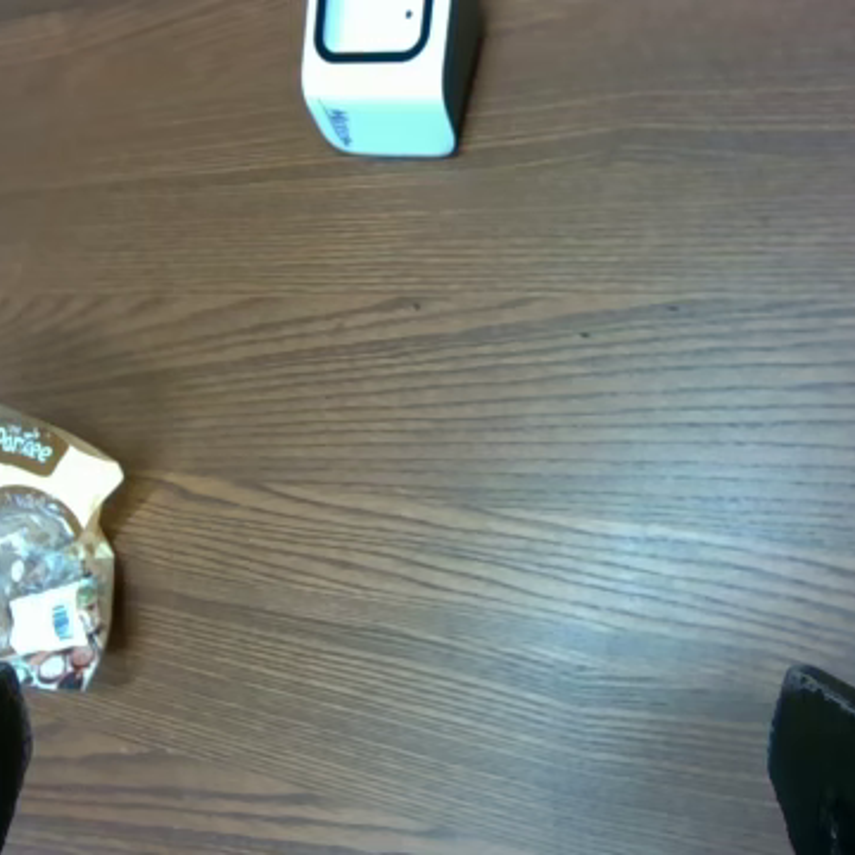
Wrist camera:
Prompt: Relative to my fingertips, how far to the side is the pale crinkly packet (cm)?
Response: 21.8cm to the left

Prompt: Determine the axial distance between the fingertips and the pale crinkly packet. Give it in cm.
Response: approx. 32.7cm

